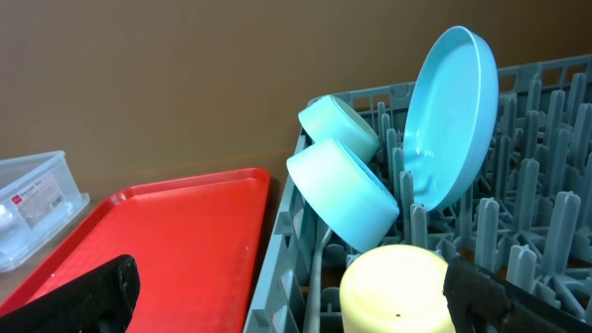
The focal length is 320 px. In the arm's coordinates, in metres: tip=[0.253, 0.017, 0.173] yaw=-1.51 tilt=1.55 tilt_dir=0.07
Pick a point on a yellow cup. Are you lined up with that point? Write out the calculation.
Yellow cup: pixel (392, 301)
Spot straight below the gripper: below the image
Error right in the image ~ 0.036 m
Error up in the image ~ 0.035 m
Image right, in the arm's axes = (cos(yaw), sin(yaw)) = (cos(-1.51), sin(-1.51)) = (0.061, -0.998)
Image up, in the arm's axes = (-sin(yaw), cos(yaw)) = (0.998, 0.061)
Move = error right * image right + error up * image up = 0.036 * (0.061, -0.998) + 0.035 * (0.998, 0.061) = (0.037, -0.034) m
Target = tip + move = (0.253, 0.017) + (0.037, -0.034) = (0.290, -0.017) m
Length of the move = sqrt(0.037**2 + (-0.034)**2) = 0.050 m
Lined up (within 0.02 m)? 0.050 >= 0.02, so no
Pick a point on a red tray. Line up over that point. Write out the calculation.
Red tray: pixel (183, 223)
Spot straight below the gripper: below the image
Error right in the image ~ -0.201 m
Error up in the image ~ 0.307 m
Image right, in the arm's axes = (cos(yaw), sin(yaw)) = (cos(-1.51), sin(-1.51)) = (0.061, -0.998)
Image up, in the arm's axes = (-sin(yaw), cos(yaw)) = (0.998, 0.061)
Move = error right * image right + error up * image up = -0.201 * (0.061, -0.998) + 0.307 * (0.998, 0.061) = (0.294, 0.219) m
Target = tip + move = (0.253, 0.017) + (0.294, 0.219) = (0.547, 0.236) m
Length of the move = sqrt(0.294**2 + 0.219**2) = 0.367 m
Lined up before the move (within 0.02 m)? 0.367 >= 0.02, so no
